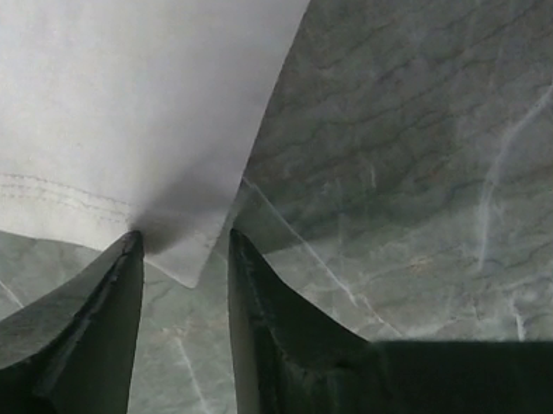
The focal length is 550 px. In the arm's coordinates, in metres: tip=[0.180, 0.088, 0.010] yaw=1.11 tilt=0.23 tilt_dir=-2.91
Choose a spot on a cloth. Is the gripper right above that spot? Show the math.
Cloth: at (31, 41)
Spot straight below the gripper: (186, 238)
Error right in the image ≈ -0.032 m
Error up in the image ≈ 0.057 m
Image right, in the arm's axes = (cos(yaw), sin(yaw)) = (cos(1.11), sin(1.11)) = (0.445, 0.896)
Image up, in the arm's axes = (-sin(yaw), cos(yaw)) = (-0.896, 0.445)
Move = error right × image right + error up × image up = -0.032 × (0.445, 0.896) + 0.057 × (-0.896, 0.445) = (-0.065, -0.003) m
Goal = tip + move = (0.180, 0.088) + (-0.065, -0.003) = (0.115, 0.085) m
Distance to move = √((-0.065)² + (-0.003)²) = 0.065 m
Lined up (within 0.02 m)? 0.065 ≥ 0.02, so no
